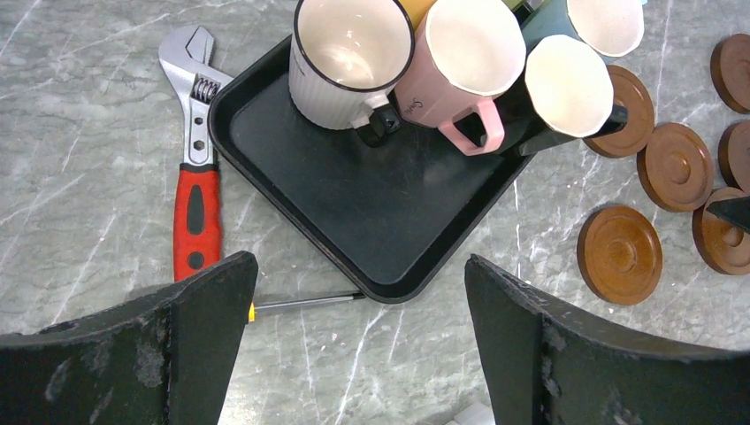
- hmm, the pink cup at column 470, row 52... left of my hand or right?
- right
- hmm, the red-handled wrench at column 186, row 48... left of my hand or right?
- left
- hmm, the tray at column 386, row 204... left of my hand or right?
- right
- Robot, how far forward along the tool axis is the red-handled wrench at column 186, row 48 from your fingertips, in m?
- 0.229 metres
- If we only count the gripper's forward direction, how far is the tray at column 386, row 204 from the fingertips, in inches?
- 6.2 inches
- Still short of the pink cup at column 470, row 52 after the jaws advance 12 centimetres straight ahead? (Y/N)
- Y
